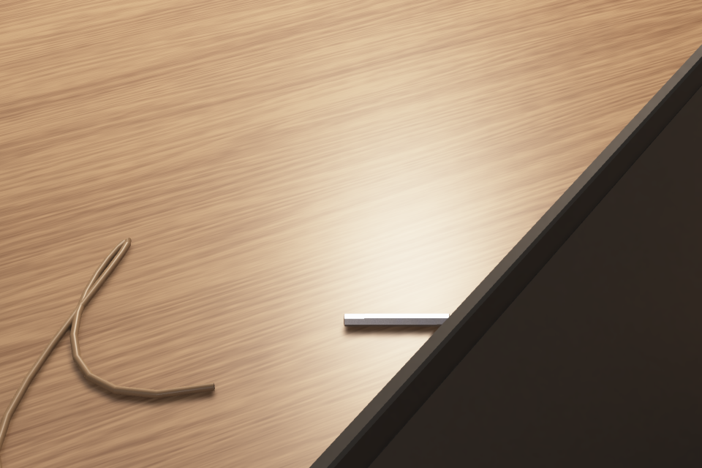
Operator: depth of the spot at 675,281
In centimeters, please. Digits only.
Robot: 40.7
Operator: What depth does the camera see the spot at 520,349 at? In centimeters, please. Digits only.
Robot: 33.3
Operator: What distance separates the spot at 277,386 from the camera? In centimeters, please. Digits only.
Robot: 56.0
